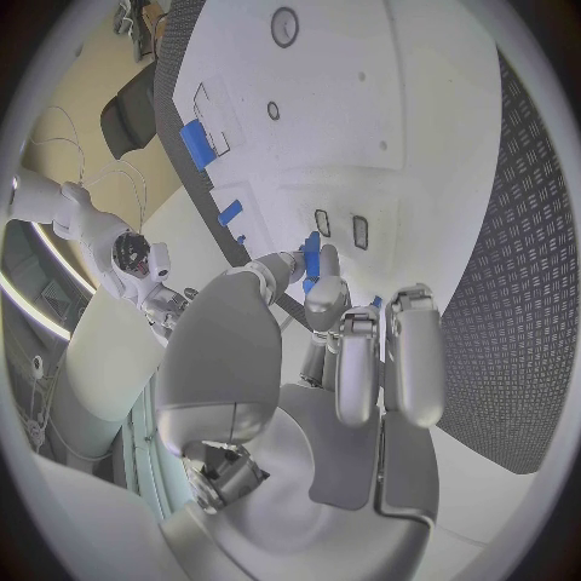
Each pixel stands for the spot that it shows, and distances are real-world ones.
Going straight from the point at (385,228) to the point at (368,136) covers 5 centimetres.
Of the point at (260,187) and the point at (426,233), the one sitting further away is the point at (260,187).
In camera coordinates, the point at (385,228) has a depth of 10 centimetres.
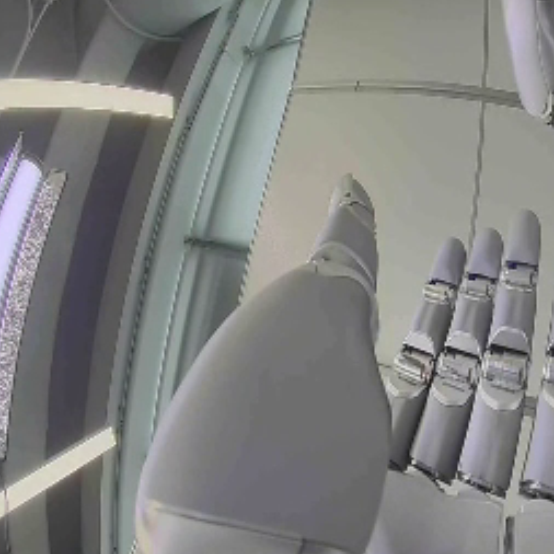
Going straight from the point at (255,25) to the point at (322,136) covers 153 centimetres.
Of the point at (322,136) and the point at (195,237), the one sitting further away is the point at (195,237).
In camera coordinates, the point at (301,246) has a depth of 115 centimetres.
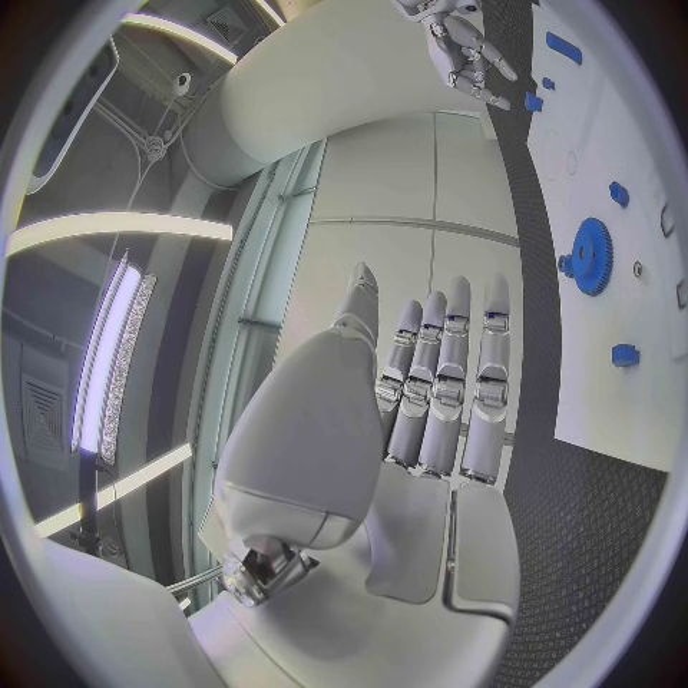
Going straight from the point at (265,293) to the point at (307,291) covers 88 centimetres.
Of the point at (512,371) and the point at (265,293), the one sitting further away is the point at (265,293).
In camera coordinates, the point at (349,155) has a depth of 119 centimetres.
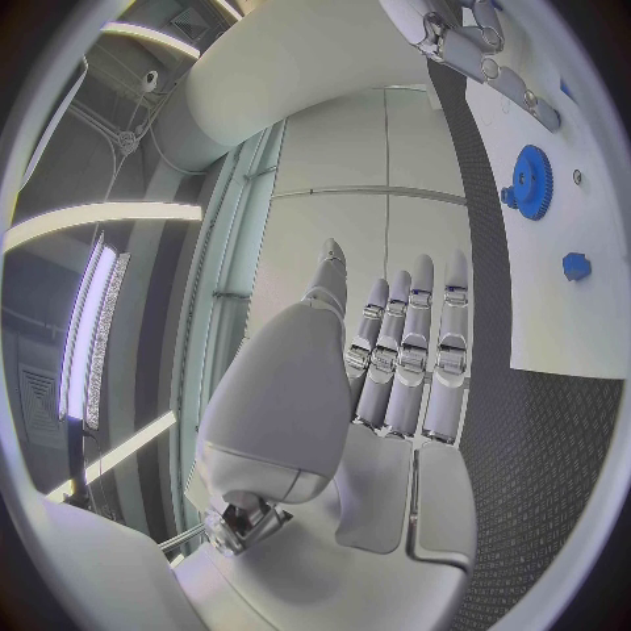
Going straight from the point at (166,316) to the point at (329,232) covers 180 centimetres.
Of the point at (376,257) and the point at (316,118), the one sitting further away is the point at (316,118).
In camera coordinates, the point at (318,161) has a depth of 108 centimetres.
